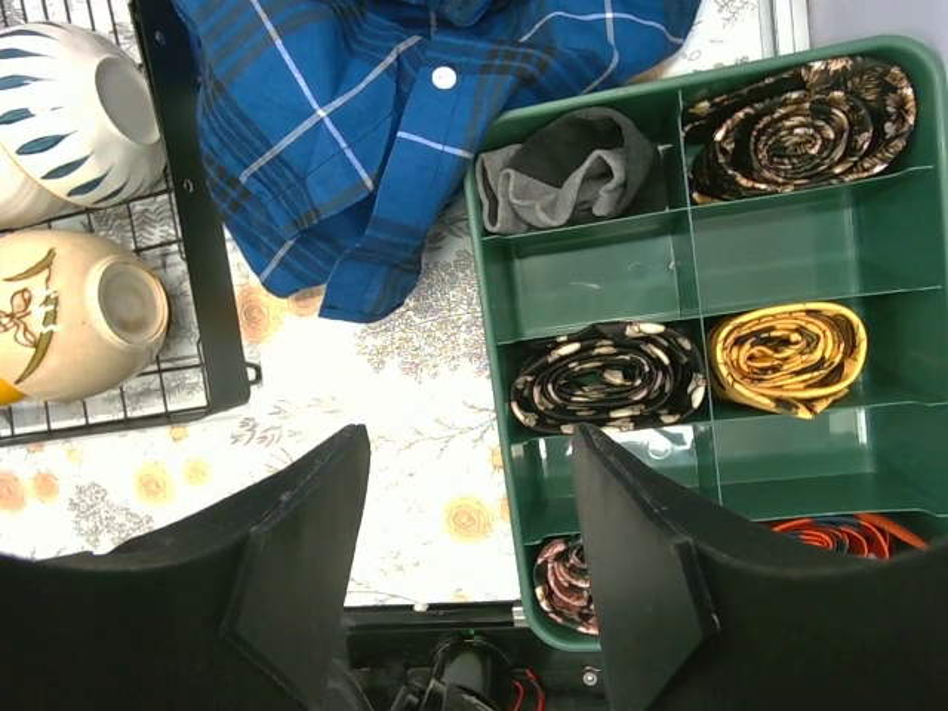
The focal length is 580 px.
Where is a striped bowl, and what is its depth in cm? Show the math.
Position in the image: (77, 114)
Edges: (82, 28), (82, 206)
Apparent size = 206 - 28 = 178 px
Actual size ≈ 10.6 cm
Depth = focal length * actual size / apparent size = 580 * 10.6 / 178 = 34.5 cm
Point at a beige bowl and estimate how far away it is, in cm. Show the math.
Position in the image: (83, 311)
Edges: (84, 233), (84, 397)
Apparent size = 397 - 233 = 164 px
Actual size ≈ 10.5 cm
Depth = focal length * actual size / apparent size = 580 * 10.5 / 164 = 37.1 cm
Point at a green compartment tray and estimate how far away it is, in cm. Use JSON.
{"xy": [861, 245], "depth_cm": 35.1}
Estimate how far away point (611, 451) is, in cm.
11.8
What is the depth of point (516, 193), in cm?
32.8
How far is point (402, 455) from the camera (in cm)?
43.0
